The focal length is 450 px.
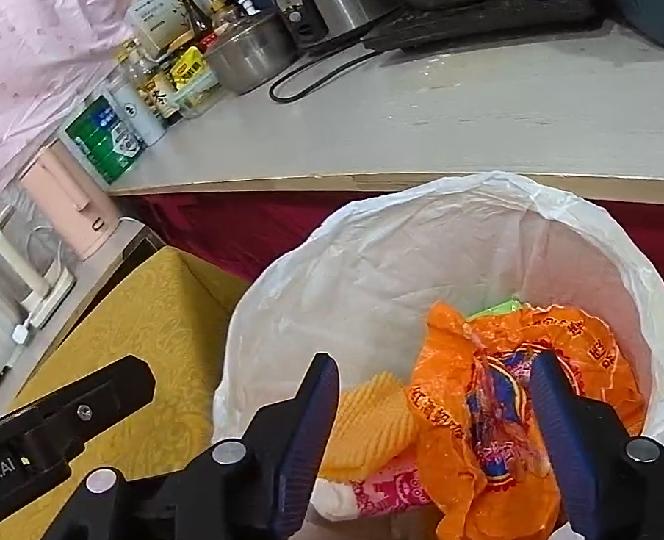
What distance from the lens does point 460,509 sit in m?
0.194

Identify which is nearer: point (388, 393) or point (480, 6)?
point (388, 393)

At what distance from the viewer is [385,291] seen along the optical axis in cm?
33.0

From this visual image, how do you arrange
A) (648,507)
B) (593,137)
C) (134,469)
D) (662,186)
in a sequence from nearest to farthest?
(648,507), (662,186), (593,137), (134,469)

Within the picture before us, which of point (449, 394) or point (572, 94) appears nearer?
point (449, 394)

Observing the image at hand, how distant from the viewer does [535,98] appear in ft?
0.956

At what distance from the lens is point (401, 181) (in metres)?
0.316

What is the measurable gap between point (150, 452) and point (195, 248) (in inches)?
29.78

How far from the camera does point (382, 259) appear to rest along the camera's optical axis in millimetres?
316

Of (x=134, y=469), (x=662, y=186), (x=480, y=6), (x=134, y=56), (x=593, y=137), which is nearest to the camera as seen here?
(x=662, y=186)

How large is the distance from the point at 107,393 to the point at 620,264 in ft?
0.725

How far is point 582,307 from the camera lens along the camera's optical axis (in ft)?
0.810

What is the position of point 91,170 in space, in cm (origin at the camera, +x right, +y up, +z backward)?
(-59.1, 22.5, -97.0)

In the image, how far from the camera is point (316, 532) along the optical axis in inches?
9.18

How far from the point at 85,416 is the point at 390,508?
0.538 ft

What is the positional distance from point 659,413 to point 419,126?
0.927 ft

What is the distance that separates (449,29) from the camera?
1.352ft

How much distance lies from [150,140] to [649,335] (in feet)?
3.615

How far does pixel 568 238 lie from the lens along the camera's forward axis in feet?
0.727

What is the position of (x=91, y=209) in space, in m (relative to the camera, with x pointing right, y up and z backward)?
(-0.523, 0.119, -0.873)

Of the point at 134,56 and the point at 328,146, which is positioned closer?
the point at 328,146

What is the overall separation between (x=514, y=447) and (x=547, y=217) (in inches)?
4.89

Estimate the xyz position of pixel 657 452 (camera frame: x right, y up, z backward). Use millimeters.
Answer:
(59, -36, -65)
